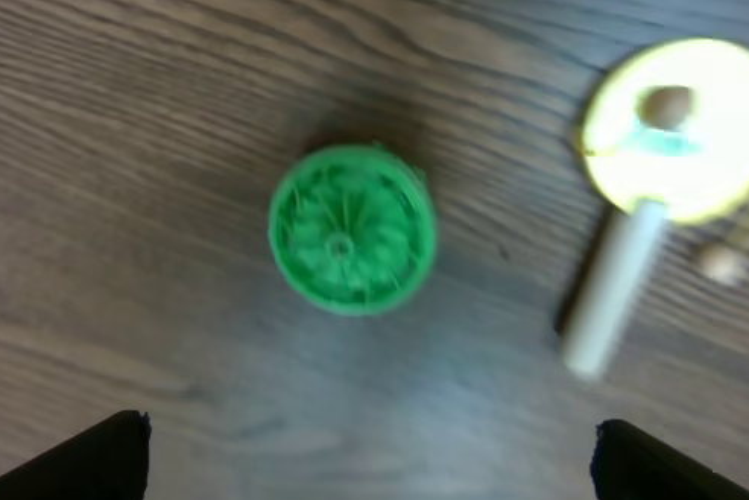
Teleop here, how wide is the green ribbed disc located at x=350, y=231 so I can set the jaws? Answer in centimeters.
approximately 5.0 cm

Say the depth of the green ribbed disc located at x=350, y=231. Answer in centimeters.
approximately 14.6 cm

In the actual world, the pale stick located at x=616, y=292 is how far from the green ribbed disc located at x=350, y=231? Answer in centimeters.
approximately 8.2 cm

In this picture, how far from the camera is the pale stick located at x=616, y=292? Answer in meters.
approximately 0.149 m

